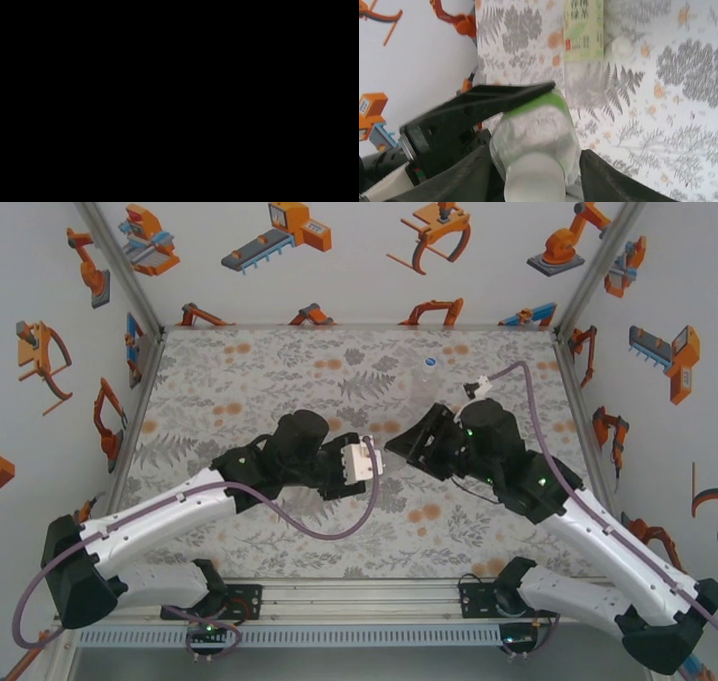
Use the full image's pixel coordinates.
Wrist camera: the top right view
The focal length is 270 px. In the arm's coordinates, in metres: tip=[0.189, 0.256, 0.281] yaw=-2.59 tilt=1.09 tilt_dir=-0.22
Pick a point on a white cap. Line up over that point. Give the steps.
White cap: pixel (534, 192)
Spot straight below the gripper: (534, 153)
Offset right in the picture ≈ 0.013 m
Offset up in the picture ≈ -0.015 m
Picture right, in the arm's axes = (cos(yaw), sin(yaw)) = (cos(-2.59), sin(-2.59)) = (-0.852, -0.524)
Picture up, in the arm's axes = (-sin(yaw), cos(yaw)) = (0.524, -0.852)
Move = offset right * picture right + offset up * picture up = 0.013 * (-0.852, -0.524) + (-0.015) * (0.524, -0.852) = (-0.019, 0.006) m
New position = tip + move = (0.189, 0.256) + (-0.019, 0.006) = (0.170, 0.262) m
Length of the move = sqrt((-0.019)^2 + 0.006^2) = 0.01992 m
Lined up before moving (within 0.02 m)? 0.01992 < 0.02, so yes
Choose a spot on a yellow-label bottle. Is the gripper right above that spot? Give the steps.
Yellow-label bottle: pixel (584, 25)
Spot straight below the gripper: (534, 153)
Offset right in the picture ≈ -0.177 m, ignoring height (the point only appears right of the landing spot because of the viewpoint)
Offset up in the picture ≈ 0.100 m
Picture right, in the arm's axes = (cos(yaw), sin(yaw)) = (cos(-2.59), sin(-2.59)) = (-0.852, -0.524)
Picture up, in the arm's axes = (-sin(yaw), cos(yaw)) = (0.524, -0.852)
Move = offset right * picture right + offset up * picture up = -0.177 * (-0.852, -0.524) + 0.100 * (0.524, -0.852) = (0.203, 0.008) m
New position = tip + move = (0.189, 0.256) + (0.203, 0.008) = (0.392, 0.264) m
Length of the move = sqrt(0.203^2 + 0.008^2) = 0.203 m
Lined up (within 0.02 m)? 0.203 >= 0.02, so no
